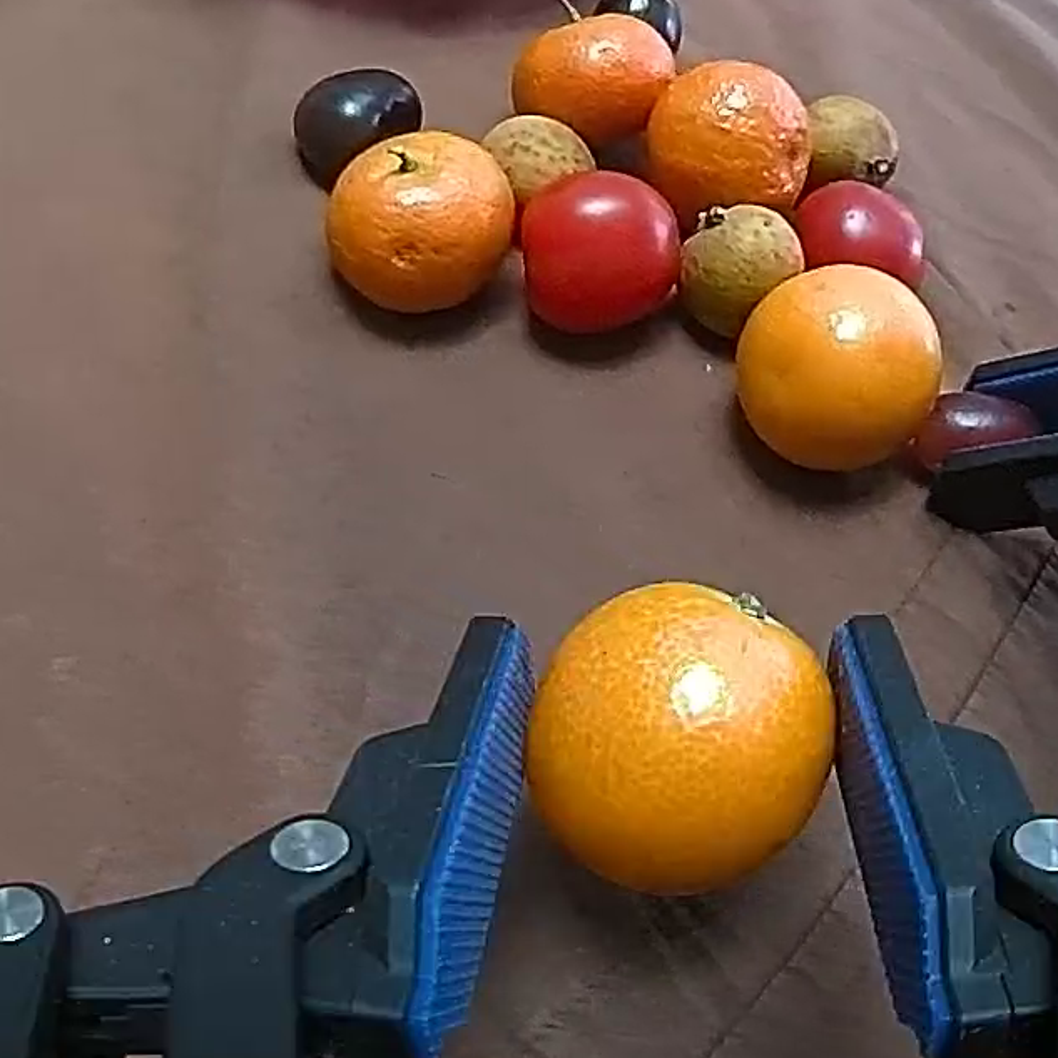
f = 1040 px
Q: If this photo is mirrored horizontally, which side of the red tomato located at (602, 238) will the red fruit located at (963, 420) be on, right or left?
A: left
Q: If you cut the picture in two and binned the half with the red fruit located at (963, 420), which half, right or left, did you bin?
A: right
